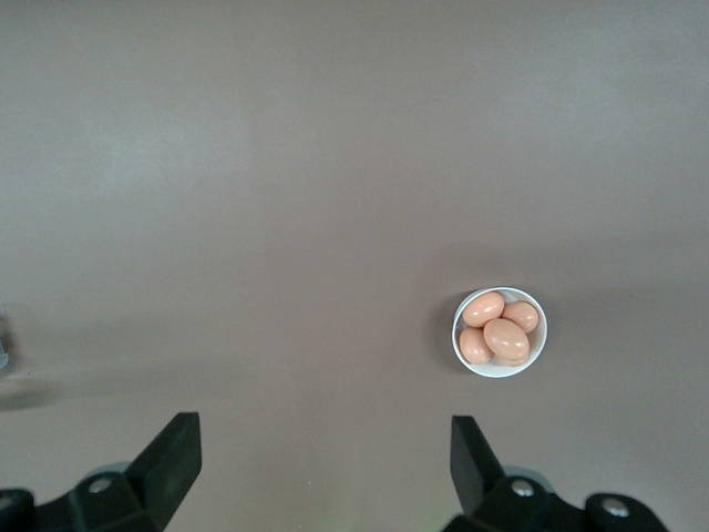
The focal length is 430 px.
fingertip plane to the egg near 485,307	355 mm
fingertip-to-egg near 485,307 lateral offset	right by 170 mm
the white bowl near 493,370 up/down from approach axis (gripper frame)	down by 113 mm
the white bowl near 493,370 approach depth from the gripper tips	363 mm
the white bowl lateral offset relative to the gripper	right by 186 mm
